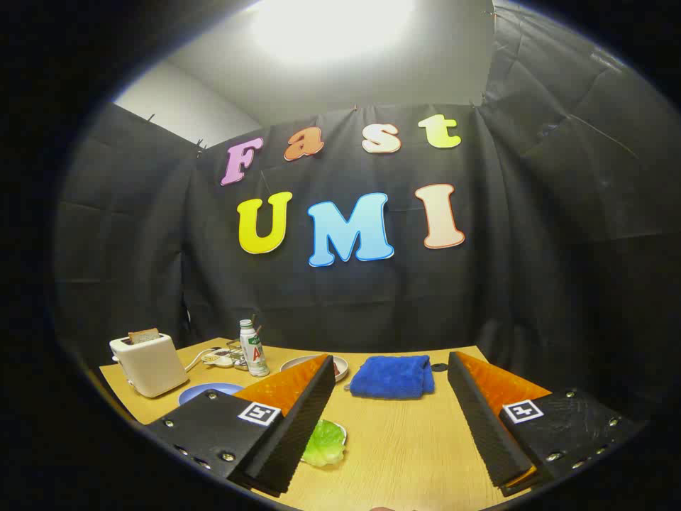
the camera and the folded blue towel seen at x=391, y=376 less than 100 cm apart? Yes
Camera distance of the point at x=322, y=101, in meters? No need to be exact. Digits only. 1.75
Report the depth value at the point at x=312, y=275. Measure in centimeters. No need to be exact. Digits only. 96
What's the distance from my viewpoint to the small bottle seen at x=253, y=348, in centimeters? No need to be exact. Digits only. 60
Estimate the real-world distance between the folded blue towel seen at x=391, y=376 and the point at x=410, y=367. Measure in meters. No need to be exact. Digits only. 0.05
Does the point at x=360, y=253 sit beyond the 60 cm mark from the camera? Yes
